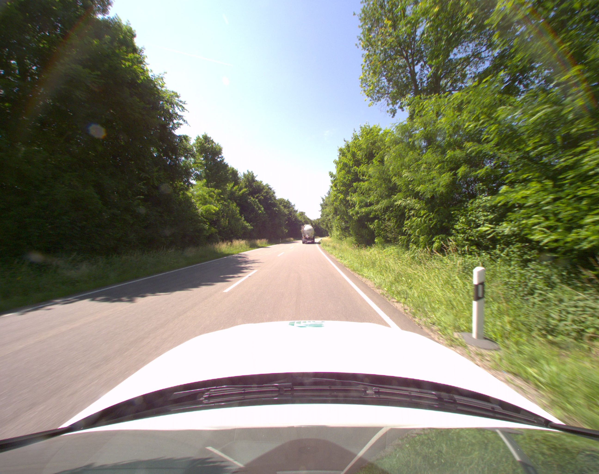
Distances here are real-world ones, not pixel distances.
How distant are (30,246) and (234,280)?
8585mm

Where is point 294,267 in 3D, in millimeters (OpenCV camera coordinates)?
(-475, 1566, 11315)

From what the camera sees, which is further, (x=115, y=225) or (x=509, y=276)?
(x=115, y=225)

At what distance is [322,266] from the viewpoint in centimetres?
1152

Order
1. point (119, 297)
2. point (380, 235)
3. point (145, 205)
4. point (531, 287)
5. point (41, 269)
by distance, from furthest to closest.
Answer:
point (380, 235)
point (145, 205)
point (41, 269)
point (119, 297)
point (531, 287)

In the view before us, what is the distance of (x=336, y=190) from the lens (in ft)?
70.5

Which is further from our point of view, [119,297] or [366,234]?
[366,234]

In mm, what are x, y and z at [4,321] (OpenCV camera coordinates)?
(-5613, 1578, 4205)

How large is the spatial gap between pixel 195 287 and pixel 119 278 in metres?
3.70

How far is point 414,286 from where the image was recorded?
21.2ft

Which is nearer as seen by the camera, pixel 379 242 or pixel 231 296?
pixel 231 296

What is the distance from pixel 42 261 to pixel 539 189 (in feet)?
54.1

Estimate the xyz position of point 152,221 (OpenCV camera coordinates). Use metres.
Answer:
(-10.37, -0.97, 15.34)

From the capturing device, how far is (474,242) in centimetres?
778

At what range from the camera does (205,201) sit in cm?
2652

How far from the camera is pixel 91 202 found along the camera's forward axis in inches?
401

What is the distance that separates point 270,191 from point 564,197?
55.5m

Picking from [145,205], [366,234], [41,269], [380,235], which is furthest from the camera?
[366,234]

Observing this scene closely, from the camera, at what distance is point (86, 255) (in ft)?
35.7

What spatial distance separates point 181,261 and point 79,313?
375 inches

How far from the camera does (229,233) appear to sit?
97.3 feet

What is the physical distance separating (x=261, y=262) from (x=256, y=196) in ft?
121

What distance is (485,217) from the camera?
700cm
